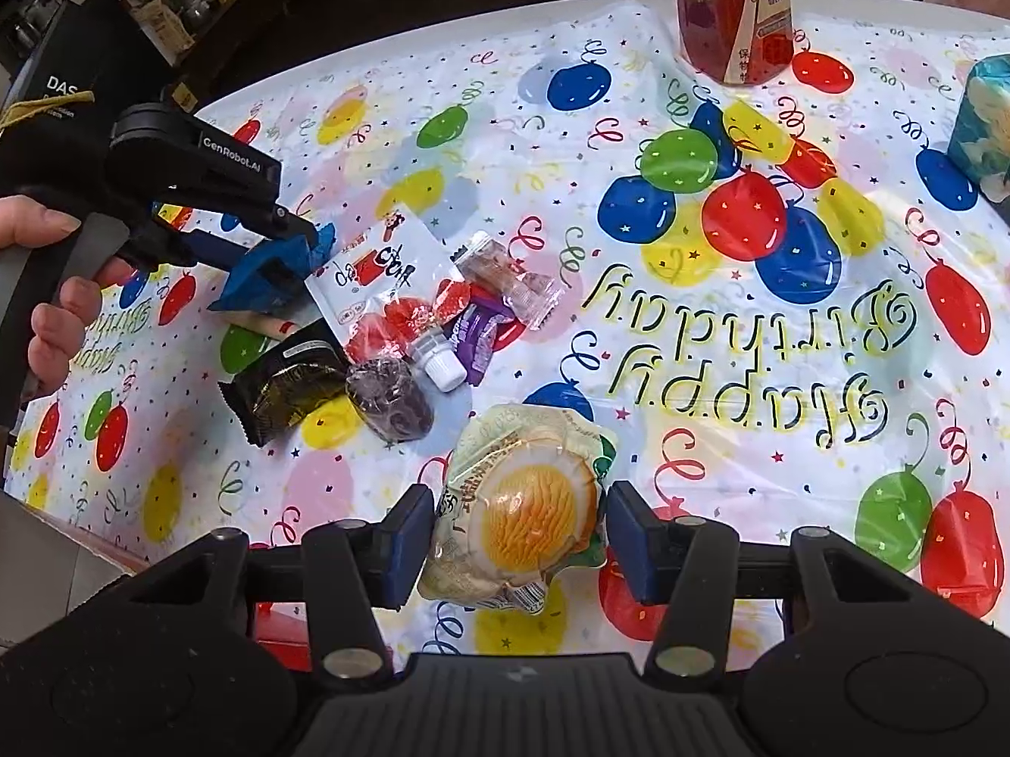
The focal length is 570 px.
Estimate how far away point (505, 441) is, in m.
0.140
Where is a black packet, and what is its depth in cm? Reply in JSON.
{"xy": [282, 386], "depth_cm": 26.7}
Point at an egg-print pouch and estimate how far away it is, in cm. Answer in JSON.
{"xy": [526, 507], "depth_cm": 13.0}
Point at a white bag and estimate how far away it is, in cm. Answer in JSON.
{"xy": [381, 279], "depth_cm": 27.5}
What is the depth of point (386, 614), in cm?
22.6
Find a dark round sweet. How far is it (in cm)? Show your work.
Location: (389, 397)
Endpoints: (368, 360), (411, 441)
Size in pixels = sqrt((411 - 368)^2 + (441 - 360)^2) = 92 px
Physical size ≈ 4.2 cm
Depth = focal length * physical size / size in pixels = 570 * 4.2 / 92 = 26.0 cm
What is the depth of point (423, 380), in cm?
27.5
